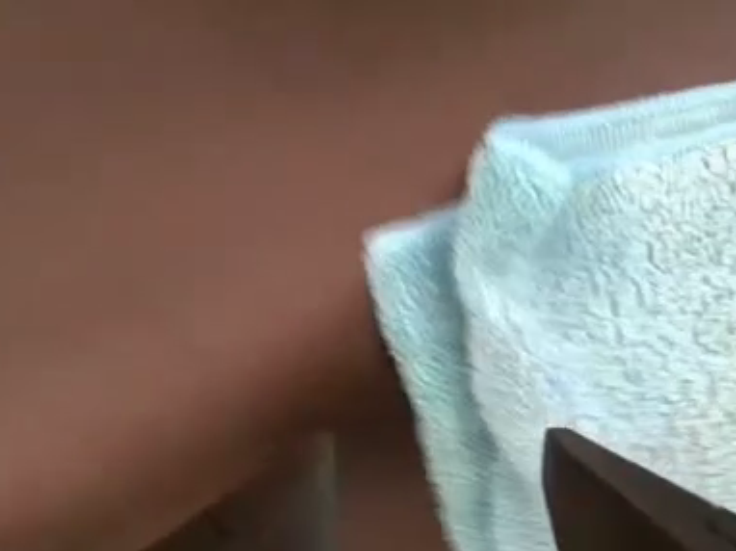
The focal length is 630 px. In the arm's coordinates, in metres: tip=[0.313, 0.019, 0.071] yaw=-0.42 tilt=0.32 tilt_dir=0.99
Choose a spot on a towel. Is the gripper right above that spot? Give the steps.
Towel: pixel (681, 291)
Spot straight below the gripper: (406, 408)
Gap right in the image: about 0.079 m
Gap up in the image: about 0.034 m
Image right, in the arm's axes = (cos(yaw), sin(yaw)) = (cos(-0.42), sin(-0.42)) = (0.913, -0.408)
Image up, in the arm's axes = (-sin(yaw), cos(yaw)) = (0.408, 0.913)
Move = gap right * image right + gap up * image up = 0.079 * (0.913, -0.408) + 0.034 * (0.408, 0.913) = (0.086, -0.001) m
Goal = tip + move = (0.313, 0.019) + (0.086, -0.001) = (0.399, 0.018) m
Distance to move = sqrt(0.086^2 + (-0.001)^2) = 0.086 m
Lined up (within 0.02 m)? 0.086 >= 0.02, so no
